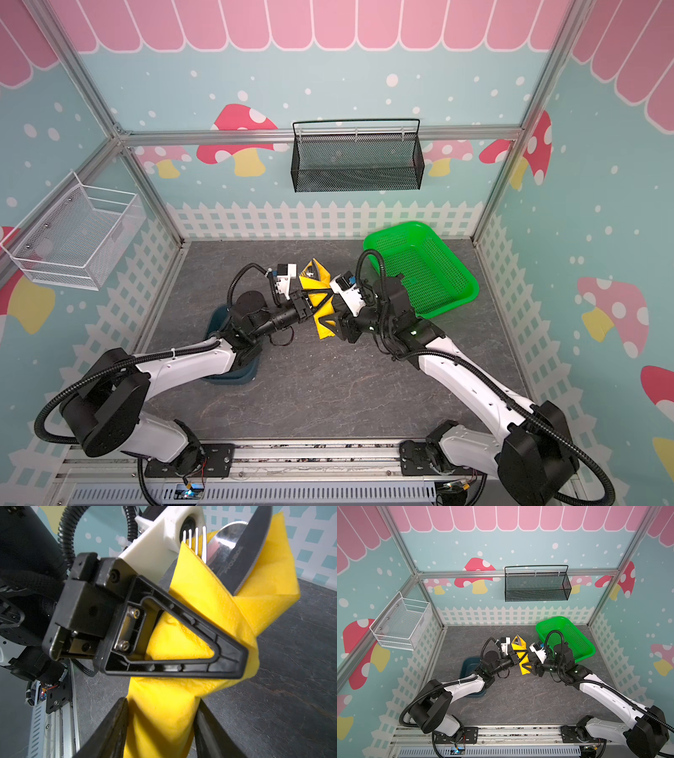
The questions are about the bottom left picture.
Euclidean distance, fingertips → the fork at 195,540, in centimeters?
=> Around 11 centimeters
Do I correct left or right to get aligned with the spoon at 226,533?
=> Right
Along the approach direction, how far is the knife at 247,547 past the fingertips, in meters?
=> Around 0.03 meters
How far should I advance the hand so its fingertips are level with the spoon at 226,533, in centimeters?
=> Around 5 centimeters
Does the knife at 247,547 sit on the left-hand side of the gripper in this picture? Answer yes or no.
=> No
